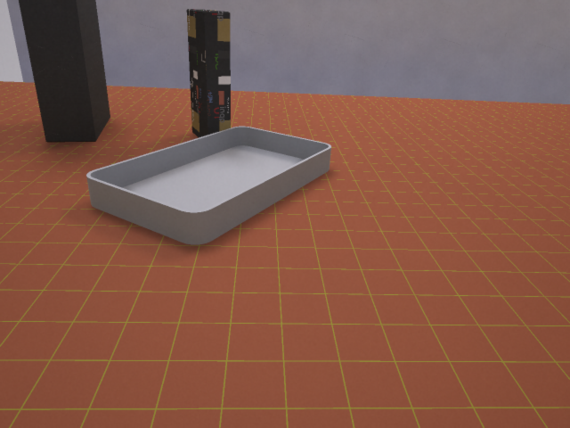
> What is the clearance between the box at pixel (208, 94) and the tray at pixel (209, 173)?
5mm
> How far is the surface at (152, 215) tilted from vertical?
0°
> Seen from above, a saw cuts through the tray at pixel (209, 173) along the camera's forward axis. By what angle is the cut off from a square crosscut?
58°
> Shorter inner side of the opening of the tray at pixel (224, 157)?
76mm
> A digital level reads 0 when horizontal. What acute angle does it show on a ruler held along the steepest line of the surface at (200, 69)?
90°
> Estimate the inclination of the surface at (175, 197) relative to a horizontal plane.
0°
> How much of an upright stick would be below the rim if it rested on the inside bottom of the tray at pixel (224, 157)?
14mm
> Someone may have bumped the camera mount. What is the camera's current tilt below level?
26°
